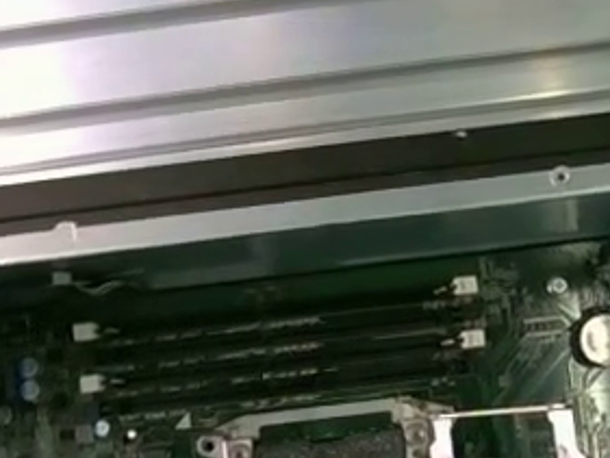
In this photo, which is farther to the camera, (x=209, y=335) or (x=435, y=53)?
(x=435, y=53)

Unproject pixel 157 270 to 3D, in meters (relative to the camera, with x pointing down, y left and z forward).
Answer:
(0.016, 0.058, 0.335)

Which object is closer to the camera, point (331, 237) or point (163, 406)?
point (331, 237)

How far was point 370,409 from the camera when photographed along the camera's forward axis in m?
0.335

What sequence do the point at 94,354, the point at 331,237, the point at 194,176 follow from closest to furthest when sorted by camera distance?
the point at 194,176, the point at 331,237, the point at 94,354

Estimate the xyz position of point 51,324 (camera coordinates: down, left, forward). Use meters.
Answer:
(0.039, 0.102, 0.343)

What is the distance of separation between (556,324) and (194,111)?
17.8cm

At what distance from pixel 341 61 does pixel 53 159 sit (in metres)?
0.134

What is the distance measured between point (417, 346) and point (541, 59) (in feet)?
0.465

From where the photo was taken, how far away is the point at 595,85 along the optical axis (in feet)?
1.271

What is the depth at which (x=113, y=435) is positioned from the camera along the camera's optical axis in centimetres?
33.4

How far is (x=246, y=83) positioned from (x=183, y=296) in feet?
0.334

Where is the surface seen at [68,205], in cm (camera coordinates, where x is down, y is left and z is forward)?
(-0.5, 5.5, 19.9)

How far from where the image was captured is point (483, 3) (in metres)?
0.393

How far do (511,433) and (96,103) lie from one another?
0.738 feet

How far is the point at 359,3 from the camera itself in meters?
0.392

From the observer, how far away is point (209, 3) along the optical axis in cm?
39.2

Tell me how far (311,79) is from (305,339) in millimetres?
118

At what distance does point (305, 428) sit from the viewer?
1.096 feet

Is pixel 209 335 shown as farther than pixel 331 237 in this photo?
Yes

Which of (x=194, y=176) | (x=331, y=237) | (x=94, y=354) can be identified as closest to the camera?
(x=194, y=176)

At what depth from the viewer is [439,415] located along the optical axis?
334 millimetres

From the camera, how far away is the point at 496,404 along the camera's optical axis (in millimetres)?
338
